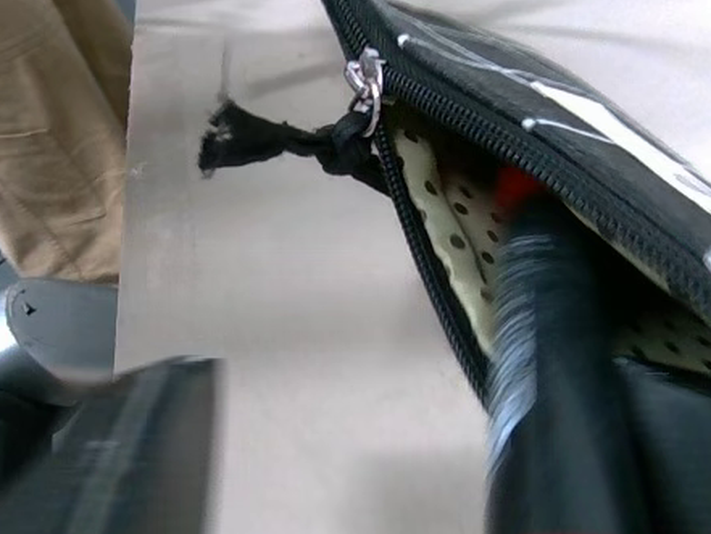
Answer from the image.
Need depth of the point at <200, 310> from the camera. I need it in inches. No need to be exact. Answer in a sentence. The z-distance from the camera to the point at <200, 310> is 9 inches.
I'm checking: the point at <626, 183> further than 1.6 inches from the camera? yes
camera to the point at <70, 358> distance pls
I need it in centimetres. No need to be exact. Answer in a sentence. In camera coordinates, the point at <70, 358> has a depth of 38 centimetres.
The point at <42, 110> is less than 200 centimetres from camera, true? yes
